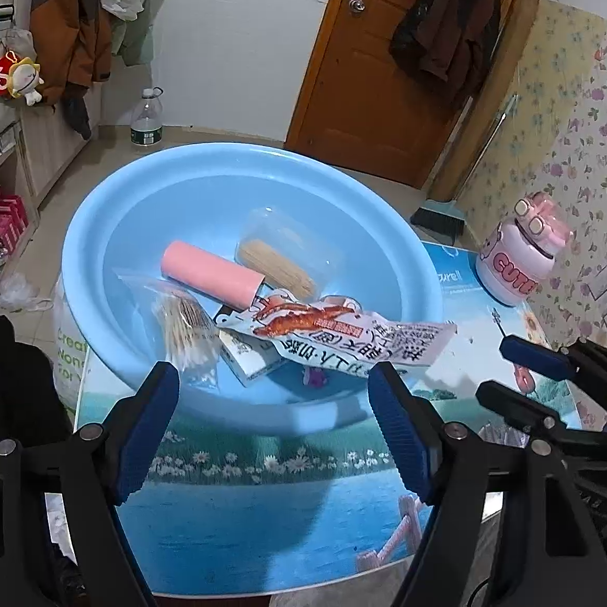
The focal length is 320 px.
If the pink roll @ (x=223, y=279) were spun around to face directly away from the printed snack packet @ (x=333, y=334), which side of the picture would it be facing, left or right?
left
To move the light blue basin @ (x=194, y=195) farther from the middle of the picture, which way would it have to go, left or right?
left
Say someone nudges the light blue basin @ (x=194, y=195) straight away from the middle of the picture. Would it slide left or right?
left
